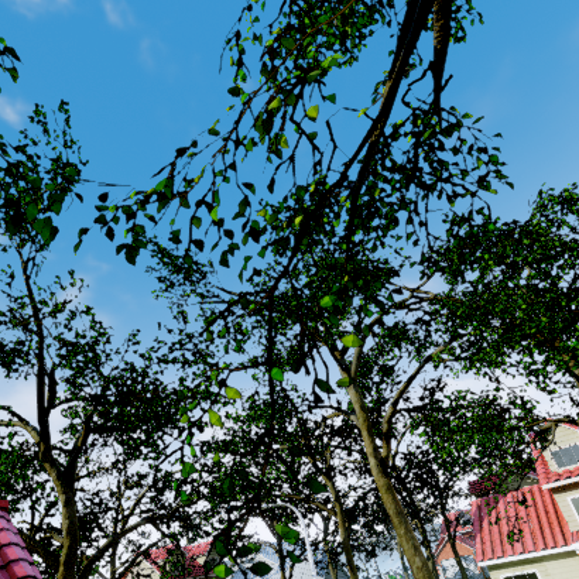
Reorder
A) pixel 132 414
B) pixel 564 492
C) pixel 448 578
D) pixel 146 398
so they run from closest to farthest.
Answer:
pixel 132 414 → pixel 146 398 → pixel 564 492 → pixel 448 578

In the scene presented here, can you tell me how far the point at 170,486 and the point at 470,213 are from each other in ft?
141

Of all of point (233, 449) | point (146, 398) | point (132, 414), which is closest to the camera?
point (132, 414)

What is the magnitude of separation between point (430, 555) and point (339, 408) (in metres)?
22.3

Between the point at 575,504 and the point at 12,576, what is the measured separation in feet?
88.9

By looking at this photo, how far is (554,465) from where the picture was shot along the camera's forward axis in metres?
25.2

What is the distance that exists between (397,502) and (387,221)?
26.0 m

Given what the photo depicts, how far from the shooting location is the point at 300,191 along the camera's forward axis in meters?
3.10

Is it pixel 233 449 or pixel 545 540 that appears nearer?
pixel 545 540

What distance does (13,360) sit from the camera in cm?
1208

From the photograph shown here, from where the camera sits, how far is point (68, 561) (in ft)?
32.3

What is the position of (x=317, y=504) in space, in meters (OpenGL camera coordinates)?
(2.10, -17.72, -35.74)

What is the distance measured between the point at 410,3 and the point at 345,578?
62.4 meters

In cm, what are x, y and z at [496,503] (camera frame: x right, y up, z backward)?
(1302, -1381, -2899)

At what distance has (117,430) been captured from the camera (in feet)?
39.4

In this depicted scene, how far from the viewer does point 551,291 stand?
1052 centimetres

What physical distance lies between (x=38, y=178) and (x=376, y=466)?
96.2 feet

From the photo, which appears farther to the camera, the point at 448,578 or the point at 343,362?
the point at 448,578

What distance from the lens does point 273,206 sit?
88.1 ft

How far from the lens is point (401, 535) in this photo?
26.0m

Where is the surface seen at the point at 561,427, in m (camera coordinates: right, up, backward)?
(14.76, -7.74, -25.70)

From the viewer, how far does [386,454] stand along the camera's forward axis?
2855cm

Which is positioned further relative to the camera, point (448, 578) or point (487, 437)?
point (448, 578)
